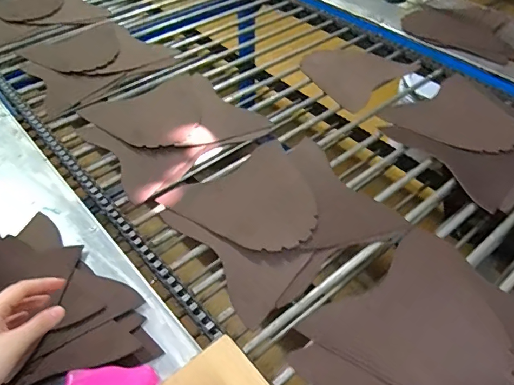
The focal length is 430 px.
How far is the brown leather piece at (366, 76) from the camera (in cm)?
104.6
